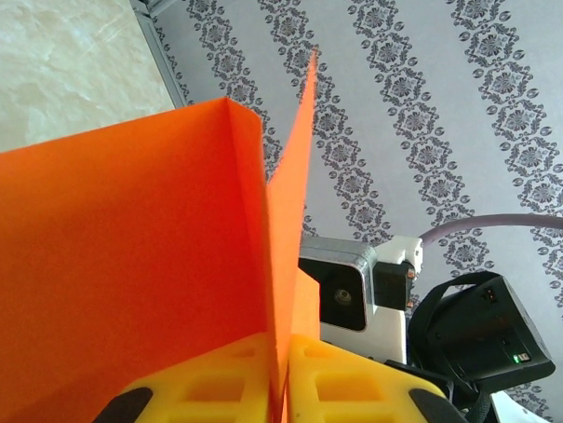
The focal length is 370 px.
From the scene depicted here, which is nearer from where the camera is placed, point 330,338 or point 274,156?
point 330,338

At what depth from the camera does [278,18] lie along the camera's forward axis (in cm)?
64.0

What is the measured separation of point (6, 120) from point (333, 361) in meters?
0.403

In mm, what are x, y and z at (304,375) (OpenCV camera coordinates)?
(4, 31, 68)

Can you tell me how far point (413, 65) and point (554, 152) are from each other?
0.803ft

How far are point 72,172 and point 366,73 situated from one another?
0.571m

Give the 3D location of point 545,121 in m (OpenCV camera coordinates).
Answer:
(0.388, -0.132, 0.537)

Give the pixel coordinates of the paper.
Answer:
(126, 269)

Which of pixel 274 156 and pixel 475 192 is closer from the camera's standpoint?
pixel 475 192

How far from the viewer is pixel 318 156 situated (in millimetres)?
664

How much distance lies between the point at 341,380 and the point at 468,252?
630 mm

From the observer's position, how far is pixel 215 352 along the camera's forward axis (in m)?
0.077

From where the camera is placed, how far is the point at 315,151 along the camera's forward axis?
0.664m

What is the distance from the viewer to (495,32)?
1.760 feet

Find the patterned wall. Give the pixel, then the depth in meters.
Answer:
[451,129], 0.581 meters

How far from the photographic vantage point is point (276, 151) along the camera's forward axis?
690 millimetres

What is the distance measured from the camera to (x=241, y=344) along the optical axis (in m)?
0.081

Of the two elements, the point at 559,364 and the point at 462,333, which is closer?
the point at 462,333

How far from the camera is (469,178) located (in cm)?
58.7
